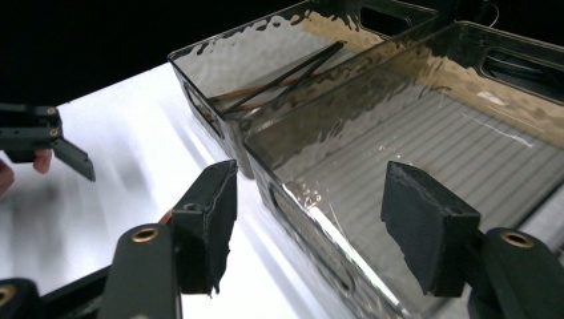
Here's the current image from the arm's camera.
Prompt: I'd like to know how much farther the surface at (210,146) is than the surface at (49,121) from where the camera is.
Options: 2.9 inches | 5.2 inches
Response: 2.9 inches

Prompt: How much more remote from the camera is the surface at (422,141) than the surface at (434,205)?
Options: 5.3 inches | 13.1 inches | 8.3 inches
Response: 8.3 inches

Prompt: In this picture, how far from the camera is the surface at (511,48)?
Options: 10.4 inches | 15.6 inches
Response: 10.4 inches

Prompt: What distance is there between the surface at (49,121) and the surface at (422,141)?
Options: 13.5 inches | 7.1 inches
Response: 13.5 inches

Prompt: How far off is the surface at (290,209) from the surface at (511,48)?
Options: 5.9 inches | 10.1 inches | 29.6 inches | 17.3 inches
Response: 10.1 inches

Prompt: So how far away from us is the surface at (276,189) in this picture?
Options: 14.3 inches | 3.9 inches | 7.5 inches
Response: 7.5 inches

